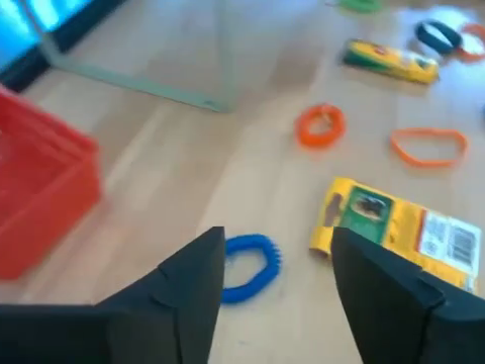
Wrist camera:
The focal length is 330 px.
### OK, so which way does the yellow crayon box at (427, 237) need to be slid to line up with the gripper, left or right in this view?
left

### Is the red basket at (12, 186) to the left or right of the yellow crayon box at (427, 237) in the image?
left

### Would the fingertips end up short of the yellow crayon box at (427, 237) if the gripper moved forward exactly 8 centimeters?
yes

